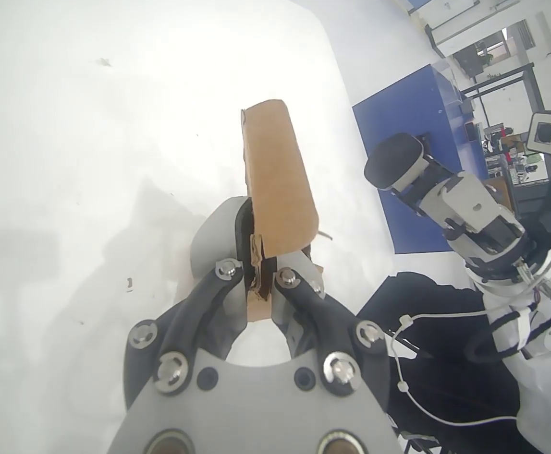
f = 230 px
Prompt: How much distance separates the camera from pixel (104, 62) (inches)? Answer in JSON.
Response: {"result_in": 7.6}

Prompt: How much distance separates the camera from pixel (250, 26) (inches)? Answer in JSON.
Response: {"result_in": 13.3}

Prompt: How much distance separates the camera from pixel (469, 55) (inches)? Answer in JSON.
Response: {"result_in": 197.1}

Prompt: How much distance separates the camera from pixel (362, 125) (inches)? Answer in JSON.
Response: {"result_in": 22.5}

Prompt: How much distance separates the camera from pixel (383, 21) (inches)? Answer in JSON.
Response: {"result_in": 118.9}

